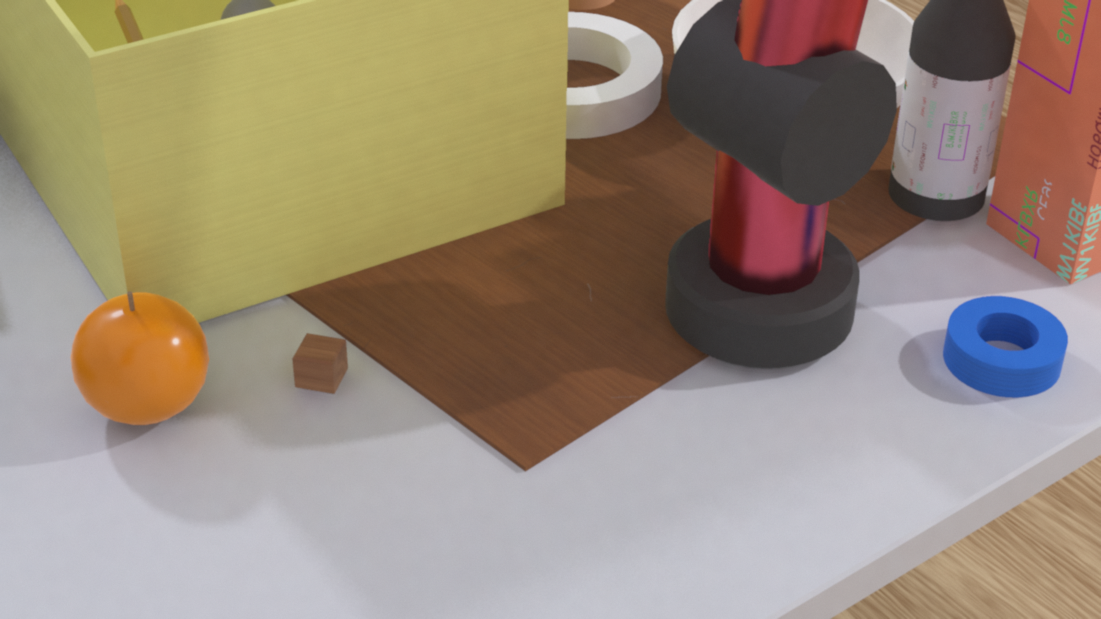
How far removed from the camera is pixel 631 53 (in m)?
1.16

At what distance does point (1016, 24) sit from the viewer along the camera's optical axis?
250.8 centimetres

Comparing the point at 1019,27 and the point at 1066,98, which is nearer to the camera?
the point at 1066,98

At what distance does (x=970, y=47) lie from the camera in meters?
0.99

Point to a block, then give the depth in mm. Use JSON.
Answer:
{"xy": [320, 363], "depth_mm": 920}

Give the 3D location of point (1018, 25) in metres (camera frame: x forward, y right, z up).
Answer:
(2.507, 0.638, 0.387)

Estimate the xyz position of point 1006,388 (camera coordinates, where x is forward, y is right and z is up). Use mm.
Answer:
(933, 231, -40)

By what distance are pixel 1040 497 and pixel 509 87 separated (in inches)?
37.98

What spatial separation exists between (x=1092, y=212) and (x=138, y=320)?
1.648ft

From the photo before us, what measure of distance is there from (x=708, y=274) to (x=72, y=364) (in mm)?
322

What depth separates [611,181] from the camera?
1.08m

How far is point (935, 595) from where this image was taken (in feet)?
5.46

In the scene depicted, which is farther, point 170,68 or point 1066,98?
point 1066,98

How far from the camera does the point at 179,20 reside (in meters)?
1.23

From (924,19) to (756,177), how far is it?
174 mm

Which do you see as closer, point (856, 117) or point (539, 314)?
point (856, 117)

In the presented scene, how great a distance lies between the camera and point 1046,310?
0.96 metres

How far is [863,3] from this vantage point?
0.86 m
